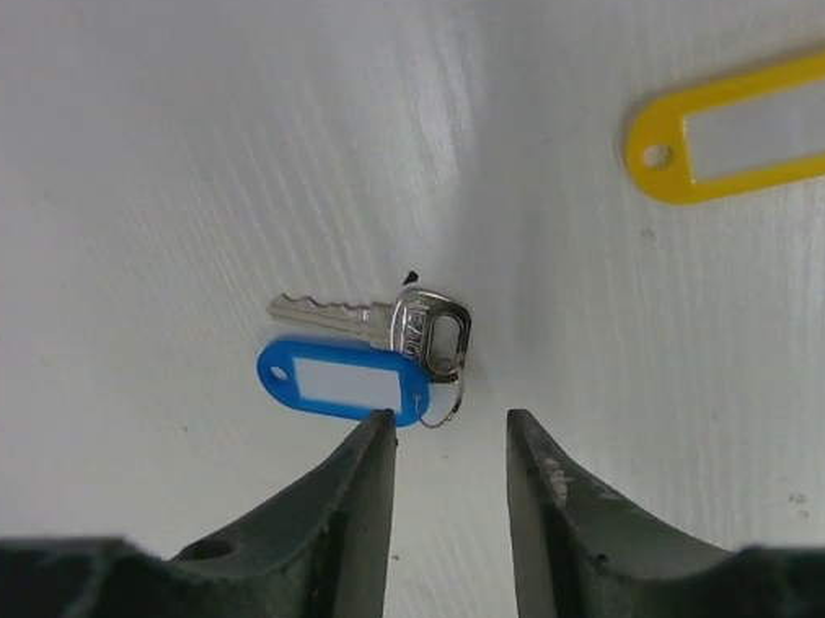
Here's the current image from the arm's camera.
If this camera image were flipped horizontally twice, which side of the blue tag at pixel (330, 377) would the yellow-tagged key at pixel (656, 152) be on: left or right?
right
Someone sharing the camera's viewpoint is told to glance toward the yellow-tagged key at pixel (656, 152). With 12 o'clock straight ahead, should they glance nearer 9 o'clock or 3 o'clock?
3 o'clock
